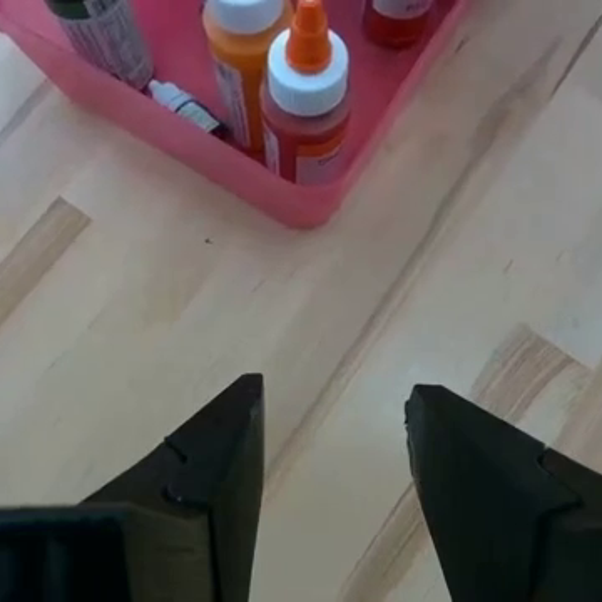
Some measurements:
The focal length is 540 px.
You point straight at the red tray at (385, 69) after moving 3.9 cm right and 7.6 cm up.
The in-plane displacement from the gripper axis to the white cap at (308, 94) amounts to 0.5 cm left and 6.0 cm up.
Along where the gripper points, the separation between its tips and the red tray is 21.6 cm.
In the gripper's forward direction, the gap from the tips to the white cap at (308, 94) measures 9.3 cm.
